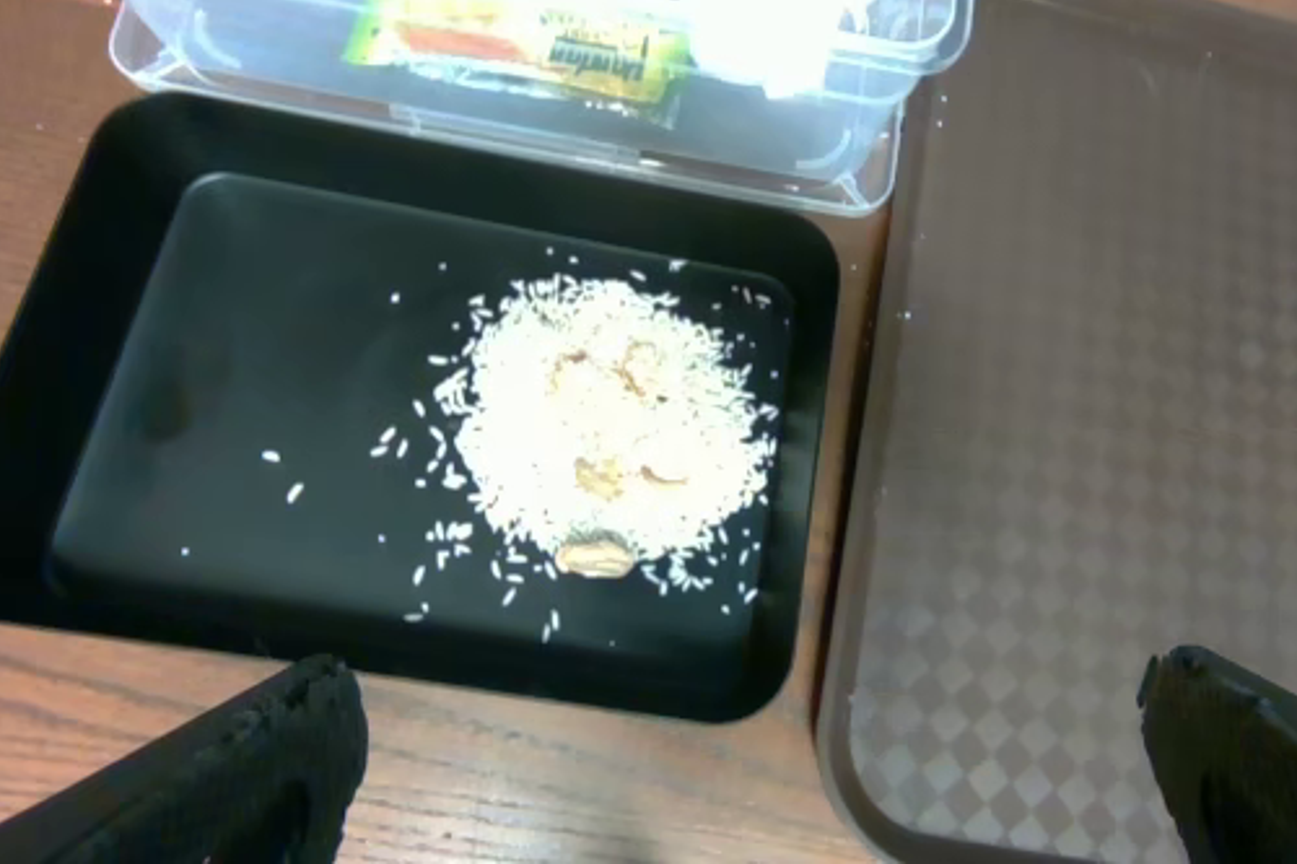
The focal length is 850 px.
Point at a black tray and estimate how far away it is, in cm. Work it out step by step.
Location: (214, 343)
Endpoints: (4, 345), (813, 460)
Span in the image = √((813 − 4)² + (460 − 345)²) = 817 px
True span ≈ 27.6 cm
Distance from the camera = focal length × true span ÷ span in the image = 850 × 27.6 ÷ 817 = 28.7 cm
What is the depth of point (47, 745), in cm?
27.6
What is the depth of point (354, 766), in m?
0.094
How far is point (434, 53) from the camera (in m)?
0.313
